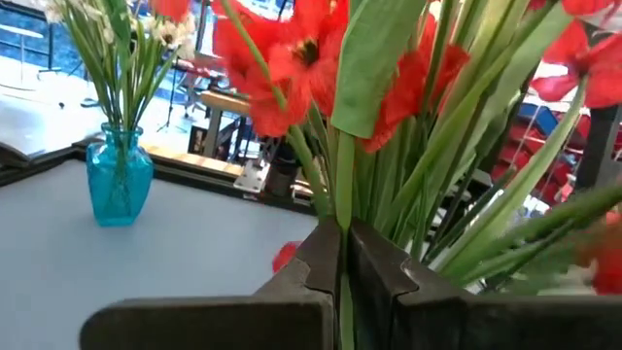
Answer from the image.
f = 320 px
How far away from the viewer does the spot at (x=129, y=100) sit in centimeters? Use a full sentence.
The estimated depth of the spot at (x=129, y=100) from the camera is 36.4 cm.
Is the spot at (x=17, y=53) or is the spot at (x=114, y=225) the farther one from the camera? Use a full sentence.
Between the spot at (x=17, y=53) and the spot at (x=114, y=225), the more distant from the lens is the spot at (x=17, y=53).
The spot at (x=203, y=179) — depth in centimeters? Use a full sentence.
Along the camera's viewing axis, the spot at (x=203, y=179) is 59.2 cm out.
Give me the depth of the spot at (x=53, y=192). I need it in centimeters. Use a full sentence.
From where the picture was taken, the spot at (x=53, y=192) is about 44.0 cm away.
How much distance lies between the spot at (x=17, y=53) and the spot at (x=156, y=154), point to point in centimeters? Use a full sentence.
As the crow flies, the spot at (x=17, y=53) to the spot at (x=156, y=154) is 490.9 cm.
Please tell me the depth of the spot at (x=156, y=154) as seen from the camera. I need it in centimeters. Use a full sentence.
The distance from the camera to the spot at (x=156, y=154) is 65.3 cm.
